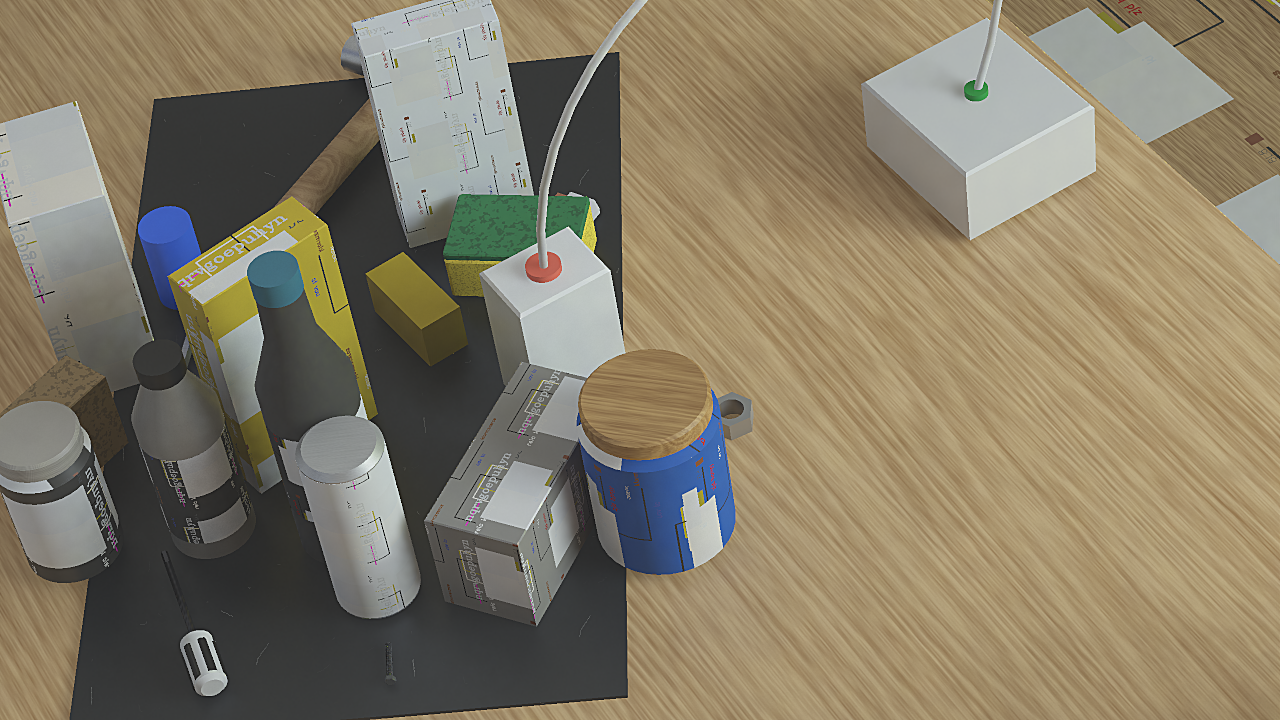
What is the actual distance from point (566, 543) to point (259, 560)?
200mm

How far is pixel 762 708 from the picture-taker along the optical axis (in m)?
1.890

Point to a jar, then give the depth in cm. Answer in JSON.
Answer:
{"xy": [57, 493], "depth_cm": 195.6}

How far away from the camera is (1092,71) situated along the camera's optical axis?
3.198 m

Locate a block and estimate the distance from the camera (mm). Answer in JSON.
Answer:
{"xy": [417, 309], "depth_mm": 2100}

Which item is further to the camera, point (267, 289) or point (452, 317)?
point (452, 317)

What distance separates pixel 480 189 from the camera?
2.172m

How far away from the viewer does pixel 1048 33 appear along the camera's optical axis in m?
3.245

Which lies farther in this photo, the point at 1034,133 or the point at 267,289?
the point at 1034,133

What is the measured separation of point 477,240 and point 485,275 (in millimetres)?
120

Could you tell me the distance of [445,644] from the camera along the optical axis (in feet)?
6.397

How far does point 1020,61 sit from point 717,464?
1.337 ft

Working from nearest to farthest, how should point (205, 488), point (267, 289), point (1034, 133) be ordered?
1. point (267, 289)
2. point (205, 488)
3. point (1034, 133)

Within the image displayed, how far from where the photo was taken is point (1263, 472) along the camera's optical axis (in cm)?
196.7

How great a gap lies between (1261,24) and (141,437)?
161.0 cm

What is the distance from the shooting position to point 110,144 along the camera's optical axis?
2307 mm

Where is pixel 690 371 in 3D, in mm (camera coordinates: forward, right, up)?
(1915, 30, -7)

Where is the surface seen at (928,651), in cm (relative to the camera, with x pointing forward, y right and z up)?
(190.4, 17.0, -17.2)

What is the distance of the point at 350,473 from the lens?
1875 millimetres
